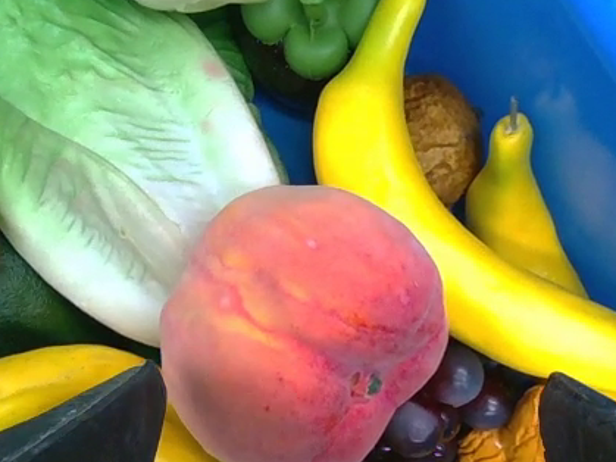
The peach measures 0.067 m across.
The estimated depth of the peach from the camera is 0.143 m.
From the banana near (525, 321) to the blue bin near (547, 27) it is 0.087 m.
